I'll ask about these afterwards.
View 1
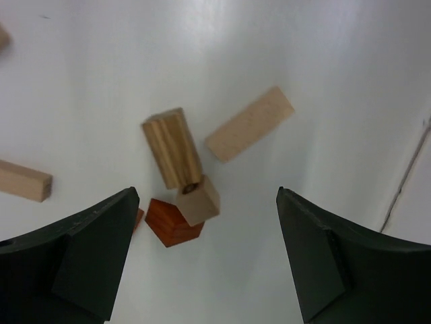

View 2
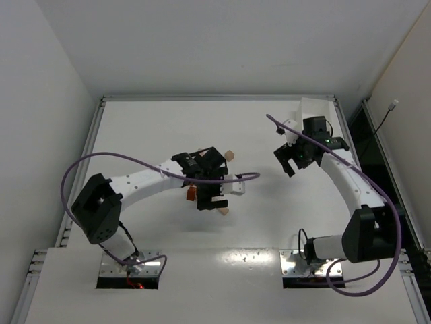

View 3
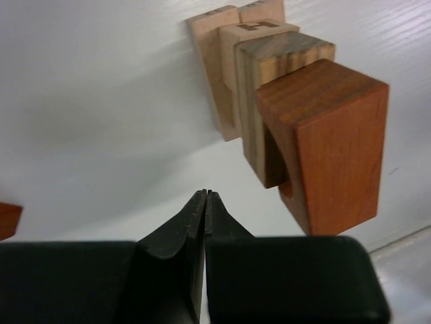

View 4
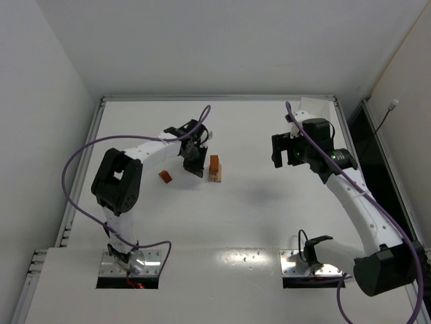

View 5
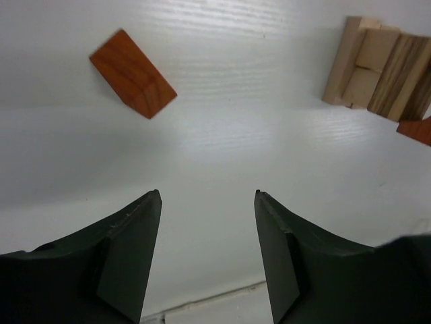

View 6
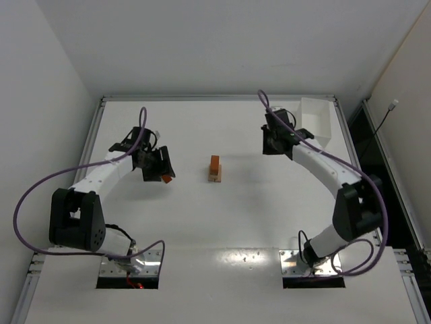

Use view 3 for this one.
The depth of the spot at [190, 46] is 14.9 centimeters.
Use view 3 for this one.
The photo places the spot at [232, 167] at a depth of 20.6 centimeters.
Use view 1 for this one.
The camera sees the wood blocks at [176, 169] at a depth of 21.5 centimeters.
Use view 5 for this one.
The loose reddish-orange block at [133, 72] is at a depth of 16.5 centimeters.
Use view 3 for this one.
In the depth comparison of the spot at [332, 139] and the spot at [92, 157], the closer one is the spot at [332, 139].
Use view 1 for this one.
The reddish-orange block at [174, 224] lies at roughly 23.8 centimeters from the camera.
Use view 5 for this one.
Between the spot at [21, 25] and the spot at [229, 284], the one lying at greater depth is the spot at [229, 284].
